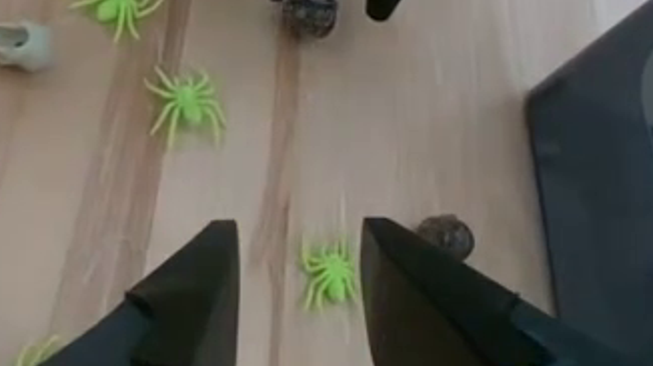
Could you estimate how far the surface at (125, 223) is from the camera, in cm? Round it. ~20 centimetres
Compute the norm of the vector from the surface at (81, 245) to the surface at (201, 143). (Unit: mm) ~55 millimetres
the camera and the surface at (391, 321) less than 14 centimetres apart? yes
